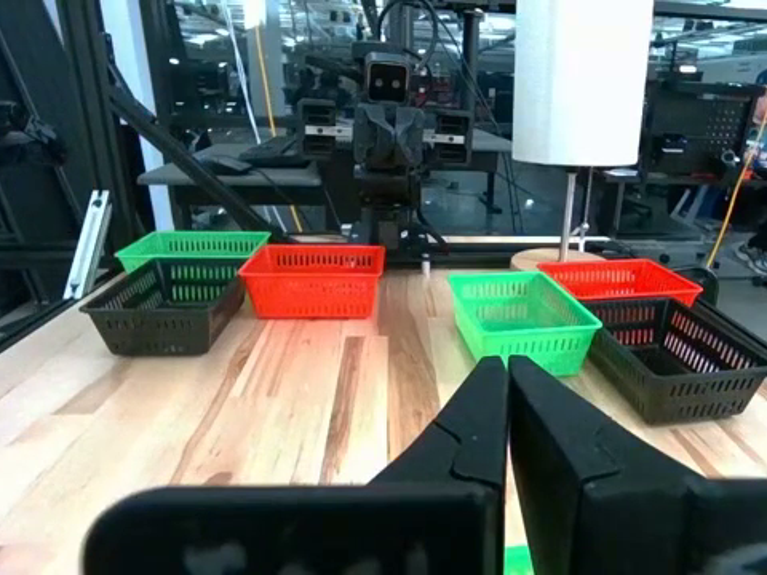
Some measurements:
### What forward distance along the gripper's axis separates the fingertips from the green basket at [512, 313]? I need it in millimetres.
414 millimetres forward.

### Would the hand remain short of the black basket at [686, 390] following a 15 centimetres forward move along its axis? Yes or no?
yes

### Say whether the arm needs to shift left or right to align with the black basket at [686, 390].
That's right.

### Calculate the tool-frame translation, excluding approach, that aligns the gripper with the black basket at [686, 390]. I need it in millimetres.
Move 165 millimetres to the right and 158 millimetres down.

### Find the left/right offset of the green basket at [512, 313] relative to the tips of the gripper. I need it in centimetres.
Best guess: 4.6 centimetres to the right.

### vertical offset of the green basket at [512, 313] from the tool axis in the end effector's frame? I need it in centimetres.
Move the gripper 16.5 centimetres down.

